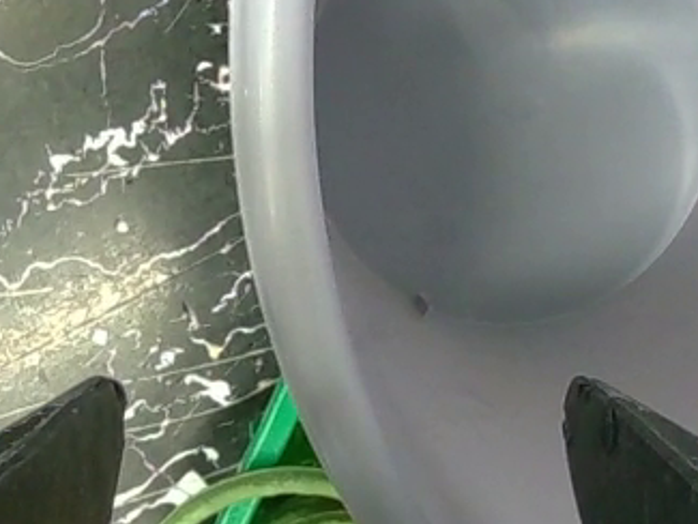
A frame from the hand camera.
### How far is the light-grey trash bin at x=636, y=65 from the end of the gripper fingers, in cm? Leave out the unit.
28.6

